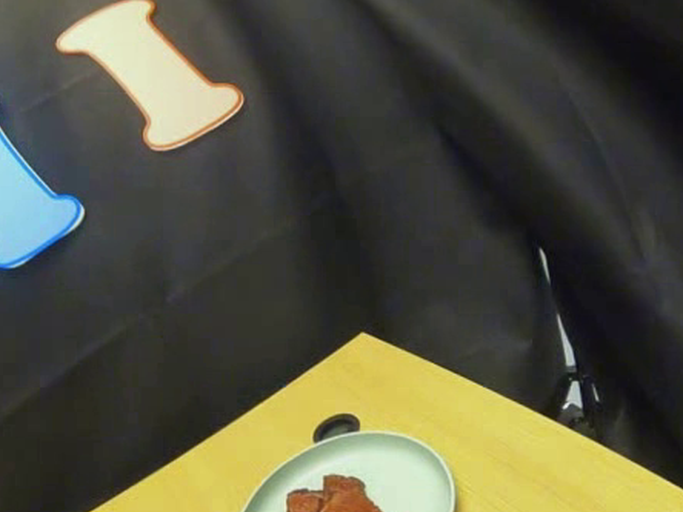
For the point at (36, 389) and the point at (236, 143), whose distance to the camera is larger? point at (236, 143)
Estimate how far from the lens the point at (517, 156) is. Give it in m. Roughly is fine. 0.68
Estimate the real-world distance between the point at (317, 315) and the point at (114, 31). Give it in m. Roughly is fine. 0.61
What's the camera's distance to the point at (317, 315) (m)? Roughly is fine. 0.78
